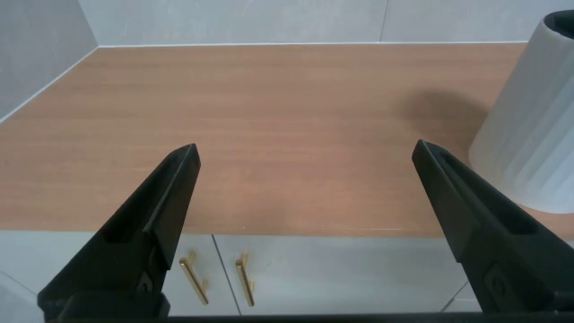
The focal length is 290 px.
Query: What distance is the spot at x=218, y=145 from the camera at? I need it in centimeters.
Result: 48.9
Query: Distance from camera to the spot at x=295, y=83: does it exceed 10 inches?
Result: yes
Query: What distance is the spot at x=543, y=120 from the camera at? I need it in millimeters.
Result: 325
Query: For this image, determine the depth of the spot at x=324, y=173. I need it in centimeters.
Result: 44.0
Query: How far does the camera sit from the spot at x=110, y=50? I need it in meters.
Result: 0.787
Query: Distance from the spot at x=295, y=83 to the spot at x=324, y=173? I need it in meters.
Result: 0.278
